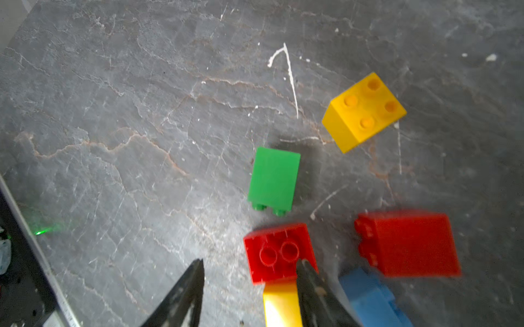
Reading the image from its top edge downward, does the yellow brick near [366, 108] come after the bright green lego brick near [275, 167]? no
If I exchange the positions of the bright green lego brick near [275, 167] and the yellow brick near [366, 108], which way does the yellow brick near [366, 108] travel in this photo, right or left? left
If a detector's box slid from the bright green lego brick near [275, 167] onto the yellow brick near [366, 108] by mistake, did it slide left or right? right
